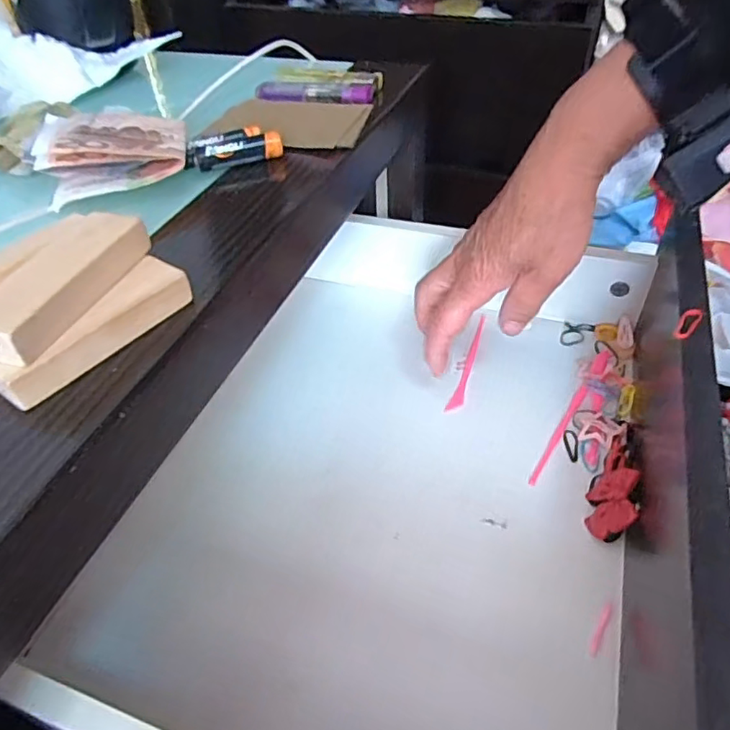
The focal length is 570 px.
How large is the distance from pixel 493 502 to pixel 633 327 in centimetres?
19.1

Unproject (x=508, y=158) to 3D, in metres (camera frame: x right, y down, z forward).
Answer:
(0.197, -0.285, 0.779)

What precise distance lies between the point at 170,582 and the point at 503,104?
0.681m

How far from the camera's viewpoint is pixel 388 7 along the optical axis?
0.723 m

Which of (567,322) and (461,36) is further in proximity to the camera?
(461,36)

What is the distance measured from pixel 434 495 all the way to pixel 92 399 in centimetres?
21.6

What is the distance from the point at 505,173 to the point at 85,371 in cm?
71.4

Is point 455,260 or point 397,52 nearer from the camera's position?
point 455,260

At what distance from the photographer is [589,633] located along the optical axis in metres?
0.290

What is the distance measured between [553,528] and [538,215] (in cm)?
17.8

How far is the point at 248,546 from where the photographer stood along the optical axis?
0.330 meters

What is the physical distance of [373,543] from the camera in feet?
1.089

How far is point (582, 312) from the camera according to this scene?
447 mm

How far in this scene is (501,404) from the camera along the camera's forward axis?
1.309 feet

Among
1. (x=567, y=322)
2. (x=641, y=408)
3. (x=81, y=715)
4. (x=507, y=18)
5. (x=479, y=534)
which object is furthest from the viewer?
(x=507, y=18)

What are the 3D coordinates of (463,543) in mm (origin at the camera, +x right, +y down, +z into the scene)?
(57, 103, 328)

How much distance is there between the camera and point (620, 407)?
1.270ft

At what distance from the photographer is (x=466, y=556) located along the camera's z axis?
0.324m

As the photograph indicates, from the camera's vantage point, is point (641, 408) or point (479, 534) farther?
point (641, 408)

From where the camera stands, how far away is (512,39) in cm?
67.0

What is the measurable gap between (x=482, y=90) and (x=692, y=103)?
496 millimetres

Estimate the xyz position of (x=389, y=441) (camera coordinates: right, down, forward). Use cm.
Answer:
(1.6, 5.2, 38.2)

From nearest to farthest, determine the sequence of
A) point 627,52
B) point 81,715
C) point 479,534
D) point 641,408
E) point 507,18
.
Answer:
1. point 81,715
2. point 627,52
3. point 479,534
4. point 641,408
5. point 507,18
